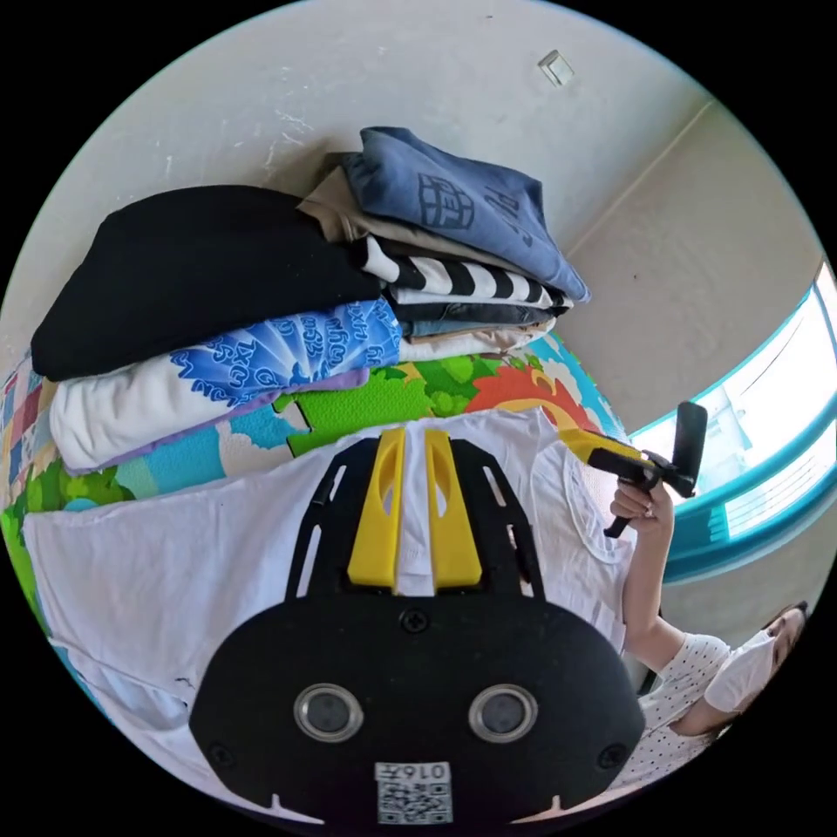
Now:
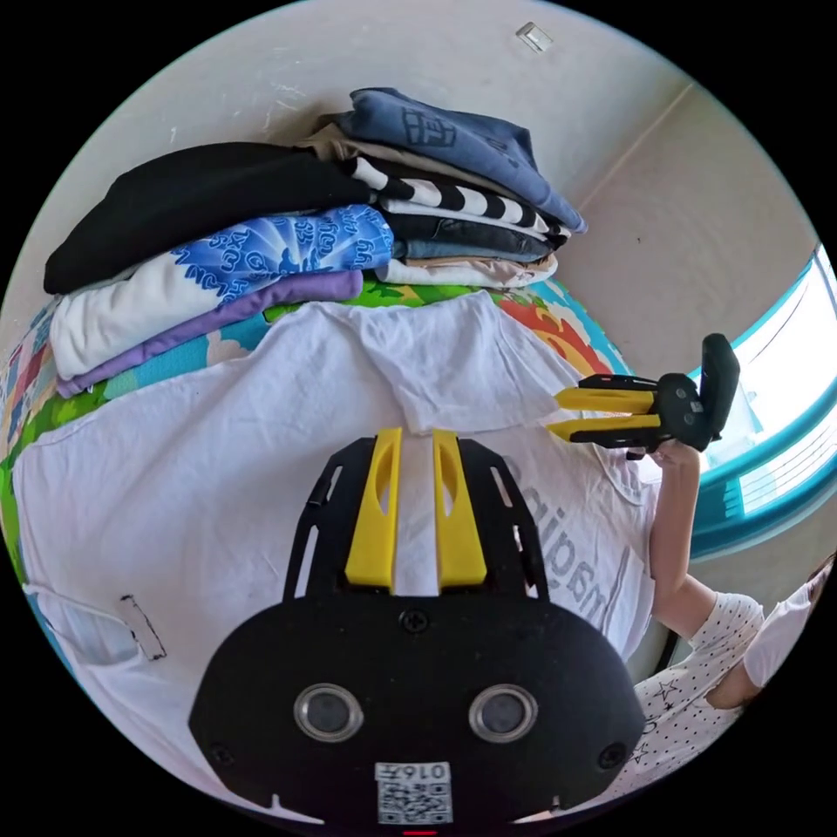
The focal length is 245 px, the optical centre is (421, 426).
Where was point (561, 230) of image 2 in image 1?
[565, 301]
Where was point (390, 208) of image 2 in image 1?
[399, 299]
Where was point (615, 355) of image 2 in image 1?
[605, 408]
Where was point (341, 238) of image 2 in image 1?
[351, 347]
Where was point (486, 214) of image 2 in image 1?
[494, 295]
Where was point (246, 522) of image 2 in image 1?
hidden
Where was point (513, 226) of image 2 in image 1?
[518, 302]
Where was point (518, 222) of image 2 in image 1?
[524, 299]
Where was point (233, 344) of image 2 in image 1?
[244, 439]
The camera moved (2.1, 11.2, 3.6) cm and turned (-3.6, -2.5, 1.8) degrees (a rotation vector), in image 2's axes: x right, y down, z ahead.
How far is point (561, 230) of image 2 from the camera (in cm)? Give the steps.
Match in image 1: (565, 301)
Lens distortion: too large to triangulate
Depth by eye ≈ 37.4 cm
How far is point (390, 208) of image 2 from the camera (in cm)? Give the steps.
Match in image 1: (399, 299)
Lens distortion: too large to triangulate
Depth by eye ≈ 25.8 cm
